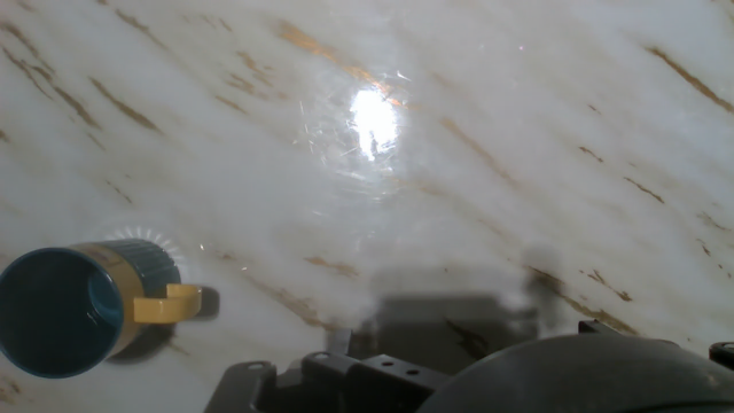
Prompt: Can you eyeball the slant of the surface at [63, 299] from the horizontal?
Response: 86 deg

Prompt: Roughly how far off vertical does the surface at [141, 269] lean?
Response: 1 deg

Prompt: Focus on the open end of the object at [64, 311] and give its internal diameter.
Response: 2.9 inches

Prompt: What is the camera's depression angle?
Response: 88 deg

